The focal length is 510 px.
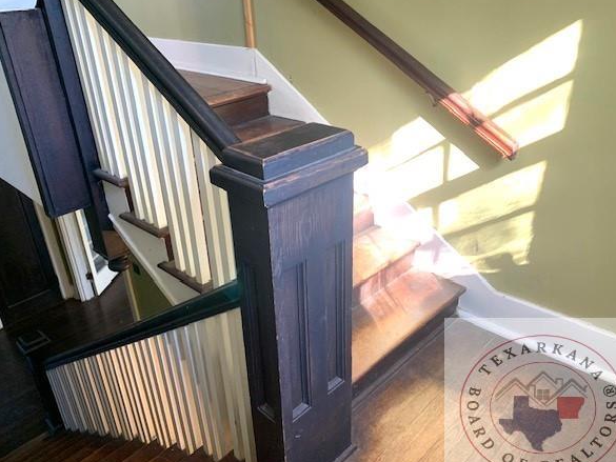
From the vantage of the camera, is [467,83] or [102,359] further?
[102,359]

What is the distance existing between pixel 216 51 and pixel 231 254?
1.64 m

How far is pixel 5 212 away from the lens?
18.1 feet

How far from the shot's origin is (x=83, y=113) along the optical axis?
6.43 feet

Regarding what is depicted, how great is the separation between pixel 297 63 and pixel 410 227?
94 cm

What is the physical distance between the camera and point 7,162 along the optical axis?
2179mm

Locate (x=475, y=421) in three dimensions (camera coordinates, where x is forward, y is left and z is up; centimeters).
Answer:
(165, -54, -62)

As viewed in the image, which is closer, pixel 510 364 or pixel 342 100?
pixel 510 364

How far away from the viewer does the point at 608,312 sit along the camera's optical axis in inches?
70.3

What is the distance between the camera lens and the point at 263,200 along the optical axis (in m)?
0.98

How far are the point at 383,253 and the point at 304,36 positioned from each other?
3.46ft

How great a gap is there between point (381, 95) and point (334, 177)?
1.18 metres

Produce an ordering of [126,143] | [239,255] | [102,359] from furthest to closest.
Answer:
[102,359] → [126,143] → [239,255]

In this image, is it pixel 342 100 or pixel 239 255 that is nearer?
pixel 239 255

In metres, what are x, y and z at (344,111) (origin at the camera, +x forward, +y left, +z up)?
(2.31, -0.17, 0.54)

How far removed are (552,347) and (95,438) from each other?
252 cm

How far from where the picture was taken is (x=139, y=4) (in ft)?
10.3

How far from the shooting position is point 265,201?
0.98 metres

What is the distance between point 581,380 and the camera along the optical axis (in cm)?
180

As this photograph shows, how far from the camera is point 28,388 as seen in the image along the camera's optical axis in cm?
468

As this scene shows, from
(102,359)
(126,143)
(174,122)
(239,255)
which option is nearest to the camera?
(239,255)

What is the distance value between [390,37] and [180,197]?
106cm

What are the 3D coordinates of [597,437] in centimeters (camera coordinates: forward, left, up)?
(159, -90, -64)
